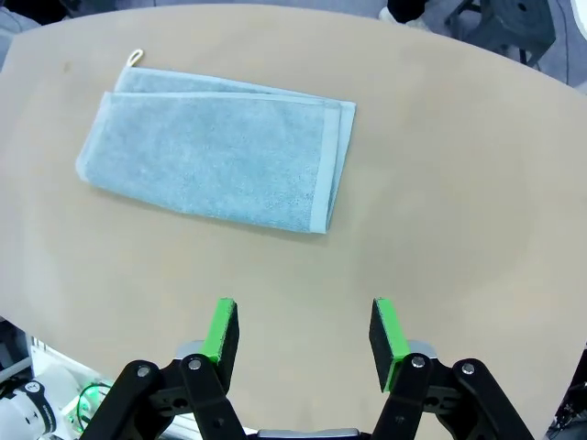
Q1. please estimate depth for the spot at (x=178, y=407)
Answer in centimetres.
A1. Approx. 9.9 cm.

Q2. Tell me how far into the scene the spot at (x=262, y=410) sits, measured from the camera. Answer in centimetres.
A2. Approx. 42.3 cm.

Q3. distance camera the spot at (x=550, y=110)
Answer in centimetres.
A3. Approx. 35.3 cm.

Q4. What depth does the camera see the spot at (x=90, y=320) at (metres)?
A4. Approx. 0.445 m.

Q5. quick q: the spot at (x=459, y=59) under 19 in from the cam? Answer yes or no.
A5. Yes.

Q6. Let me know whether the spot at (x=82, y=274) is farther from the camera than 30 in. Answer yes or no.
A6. No.

